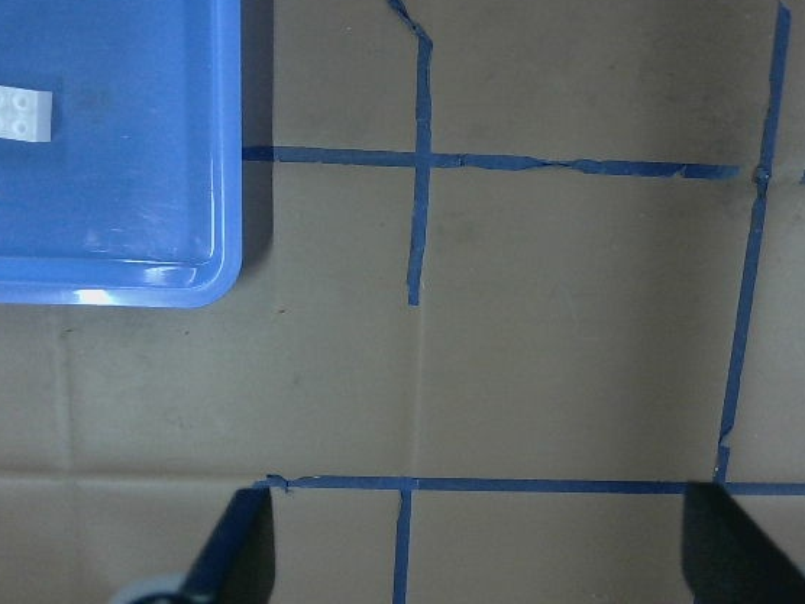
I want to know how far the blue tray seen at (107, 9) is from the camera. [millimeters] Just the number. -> 427
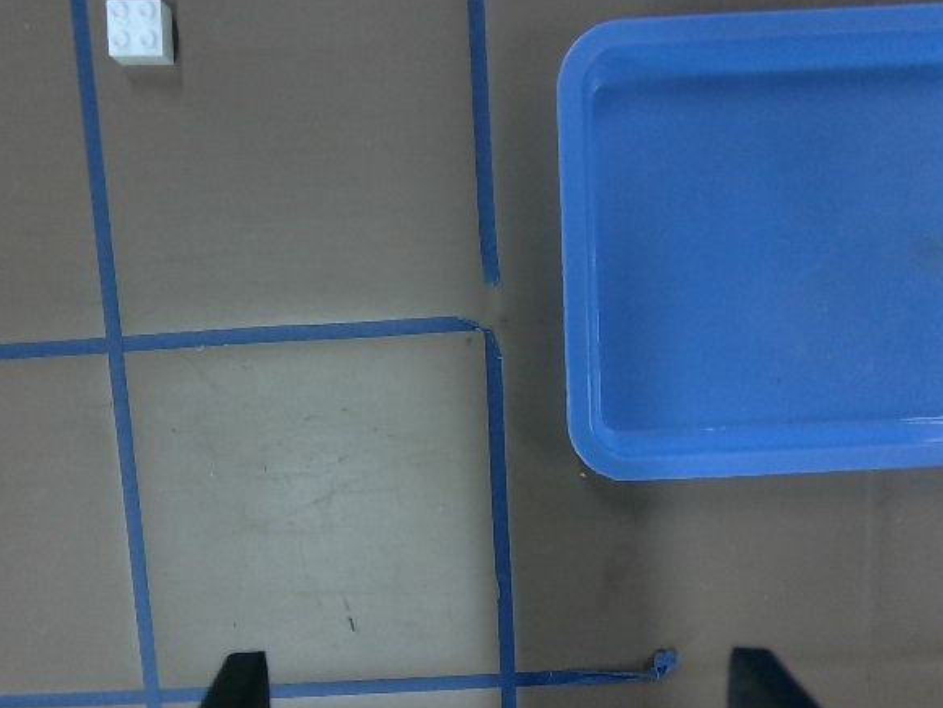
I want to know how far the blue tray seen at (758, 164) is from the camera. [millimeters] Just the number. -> 461
